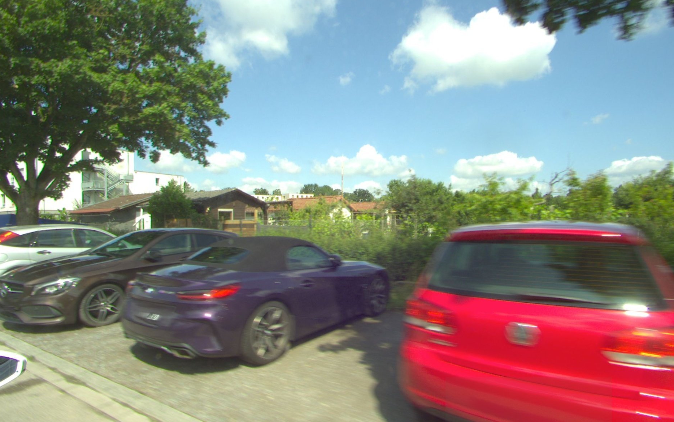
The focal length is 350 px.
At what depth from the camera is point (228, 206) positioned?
17976 mm

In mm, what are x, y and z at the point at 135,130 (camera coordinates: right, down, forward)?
(-6418, -2445, 11385)

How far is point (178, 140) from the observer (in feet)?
33.0

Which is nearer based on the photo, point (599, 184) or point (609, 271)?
point (609, 271)

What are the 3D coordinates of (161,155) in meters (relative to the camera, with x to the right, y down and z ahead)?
(-6.30, -1.90, 12.80)

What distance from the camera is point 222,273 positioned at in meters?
3.83

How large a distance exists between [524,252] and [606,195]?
9.12 m

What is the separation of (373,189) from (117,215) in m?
14.7

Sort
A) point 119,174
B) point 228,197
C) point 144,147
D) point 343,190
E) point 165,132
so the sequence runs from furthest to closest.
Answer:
point 119,174, point 343,190, point 228,197, point 144,147, point 165,132

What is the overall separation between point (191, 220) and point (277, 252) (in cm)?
1215

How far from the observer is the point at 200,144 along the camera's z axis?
12.6m

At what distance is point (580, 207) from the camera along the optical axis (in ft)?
31.7

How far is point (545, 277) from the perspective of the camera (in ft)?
12.4

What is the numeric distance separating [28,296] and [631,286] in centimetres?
733

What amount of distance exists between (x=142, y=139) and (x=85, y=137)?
10.7ft

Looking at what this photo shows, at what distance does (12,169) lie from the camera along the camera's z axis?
30.9ft

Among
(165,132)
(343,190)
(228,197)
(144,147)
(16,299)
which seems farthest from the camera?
(343,190)

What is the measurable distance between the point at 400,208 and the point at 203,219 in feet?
27.6

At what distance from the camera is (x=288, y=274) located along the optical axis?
4259 mm

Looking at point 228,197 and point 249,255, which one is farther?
point 228,197

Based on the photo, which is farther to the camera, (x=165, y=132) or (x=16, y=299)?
(x=165, y=132)

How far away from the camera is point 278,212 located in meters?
24.5

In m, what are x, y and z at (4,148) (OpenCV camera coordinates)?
(-8.35, -1.51, 9.01)
